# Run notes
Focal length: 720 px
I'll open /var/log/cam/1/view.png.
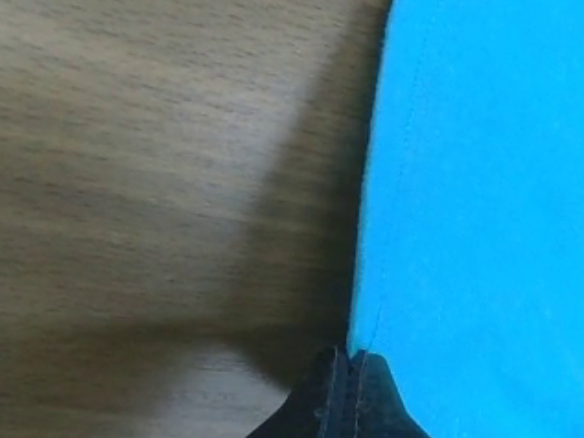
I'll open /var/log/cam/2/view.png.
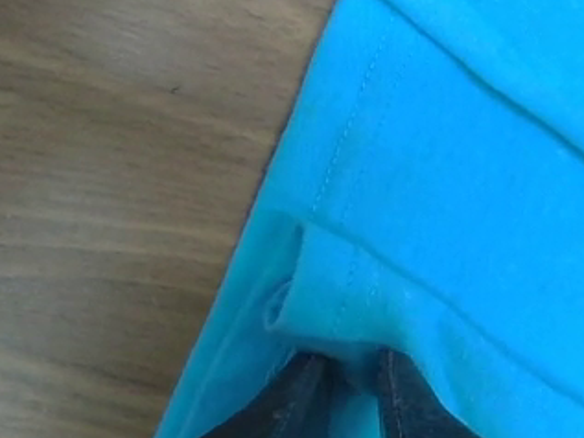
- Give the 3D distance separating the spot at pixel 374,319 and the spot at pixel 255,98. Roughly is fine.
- 5 centimeters.
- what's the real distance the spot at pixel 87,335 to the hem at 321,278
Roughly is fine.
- 5 centimeters.
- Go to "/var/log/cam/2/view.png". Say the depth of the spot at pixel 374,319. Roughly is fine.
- 15 centimeters.
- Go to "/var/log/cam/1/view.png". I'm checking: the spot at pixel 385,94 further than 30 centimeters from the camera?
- No.
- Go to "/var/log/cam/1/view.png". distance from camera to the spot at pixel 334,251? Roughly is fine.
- 18 centimeters.
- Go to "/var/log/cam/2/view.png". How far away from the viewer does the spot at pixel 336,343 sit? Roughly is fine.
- 15 centimeters.
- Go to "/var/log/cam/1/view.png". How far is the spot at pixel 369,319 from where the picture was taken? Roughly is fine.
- 18 centimeters.
